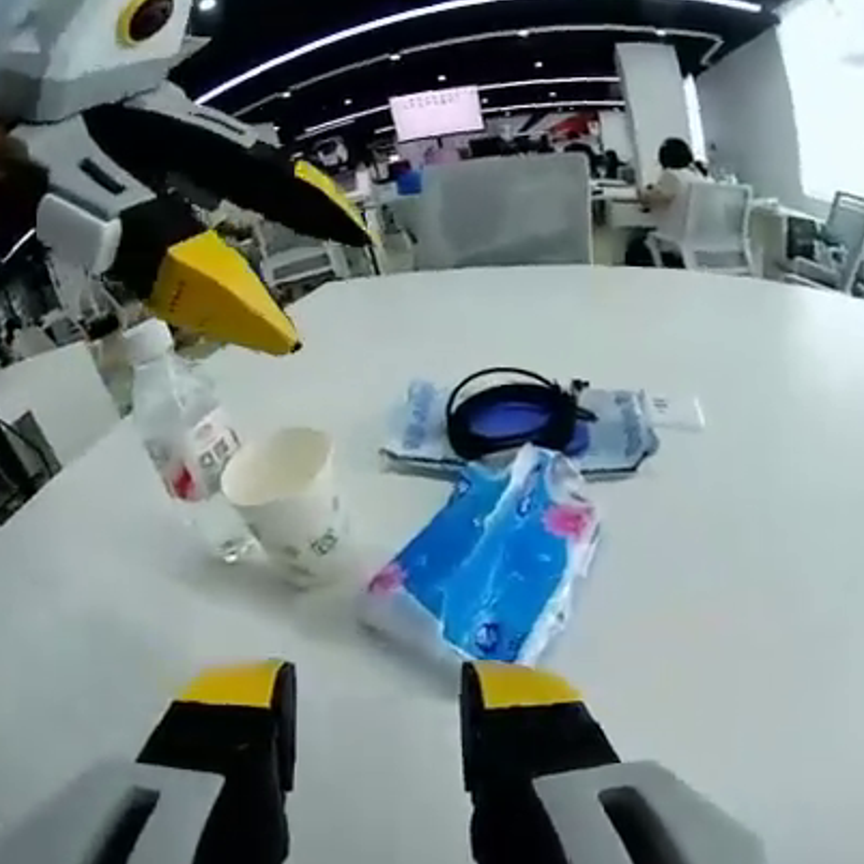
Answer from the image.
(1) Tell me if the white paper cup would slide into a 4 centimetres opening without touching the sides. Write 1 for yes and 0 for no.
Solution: 0
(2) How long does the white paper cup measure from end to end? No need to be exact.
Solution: About 10 centimetres.
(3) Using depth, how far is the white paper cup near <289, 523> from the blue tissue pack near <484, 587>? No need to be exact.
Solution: About 11 centimetres.
